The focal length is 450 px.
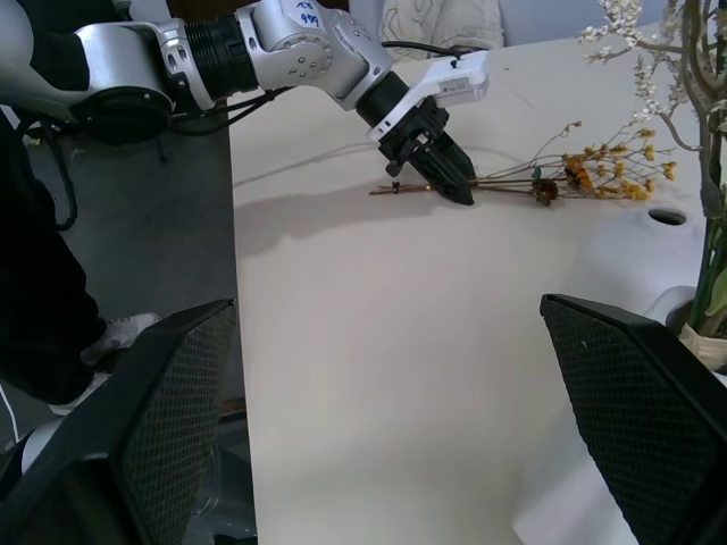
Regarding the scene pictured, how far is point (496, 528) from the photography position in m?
0.220

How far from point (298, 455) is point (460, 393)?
0.342ft

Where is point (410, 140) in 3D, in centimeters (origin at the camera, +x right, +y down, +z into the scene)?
(4.7, -11.4, 38.9)

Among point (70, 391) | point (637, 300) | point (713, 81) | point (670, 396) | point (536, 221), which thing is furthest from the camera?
point (70, 391)

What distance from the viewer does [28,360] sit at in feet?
3.181

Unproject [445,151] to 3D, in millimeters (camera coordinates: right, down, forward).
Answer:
(82, -110, 410)

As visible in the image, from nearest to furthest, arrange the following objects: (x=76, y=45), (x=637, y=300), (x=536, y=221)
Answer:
(x=637, y=300) → (x=76, y=45) → (x=536, y=221)

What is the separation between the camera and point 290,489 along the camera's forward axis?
243 mm

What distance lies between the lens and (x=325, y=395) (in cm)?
28.5

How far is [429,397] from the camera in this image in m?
0.277

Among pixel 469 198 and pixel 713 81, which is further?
pixel 469 198

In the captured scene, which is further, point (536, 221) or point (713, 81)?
point (536, 221)

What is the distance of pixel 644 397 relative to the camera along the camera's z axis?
68mm

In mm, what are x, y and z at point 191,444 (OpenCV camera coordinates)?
(-27, 29, 74)

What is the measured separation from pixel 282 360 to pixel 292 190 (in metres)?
0.212

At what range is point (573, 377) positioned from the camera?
90mm

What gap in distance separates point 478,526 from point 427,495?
2.8cm

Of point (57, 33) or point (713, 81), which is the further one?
point (57, 33)

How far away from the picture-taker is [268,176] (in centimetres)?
48.3

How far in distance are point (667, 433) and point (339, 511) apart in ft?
0.672

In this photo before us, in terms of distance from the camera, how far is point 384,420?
26.9 cm

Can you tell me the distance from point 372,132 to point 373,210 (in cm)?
7.1

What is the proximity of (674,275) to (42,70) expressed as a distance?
384 millimetres
